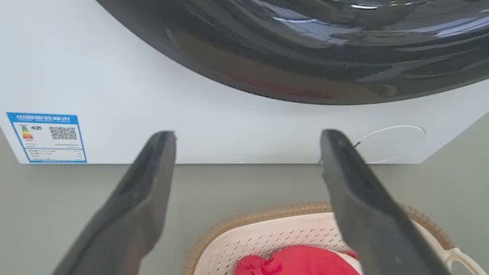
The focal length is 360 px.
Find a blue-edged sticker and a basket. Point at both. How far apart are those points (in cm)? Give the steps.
Blue-edged sticker: at (48, 133), depth: about 36.5 cm
Basket: at (252, 233), depth: about 35.7 cm
Difference across the image: about 23.2 cm
Depth difference = 36.5 - 35.7 = 0.8 cm
Total distance = sqrt(difference across the image^2 + depth difference^2) = sqrt(23.2^2 + 0.8^2) = 23.2 cm
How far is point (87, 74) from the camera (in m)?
0.31
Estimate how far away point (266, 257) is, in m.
0.39
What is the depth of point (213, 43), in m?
0.27
